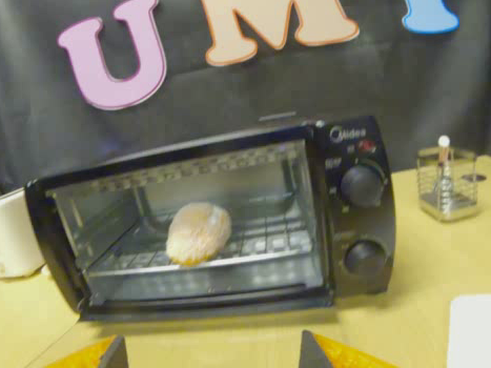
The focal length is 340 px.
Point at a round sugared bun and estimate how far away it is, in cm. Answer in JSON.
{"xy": [200, 226], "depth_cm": 31.7}
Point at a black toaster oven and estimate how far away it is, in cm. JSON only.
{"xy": [330, 240], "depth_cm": 28.3}
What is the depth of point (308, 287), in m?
0.307
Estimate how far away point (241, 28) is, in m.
0.669
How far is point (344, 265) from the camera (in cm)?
28.7
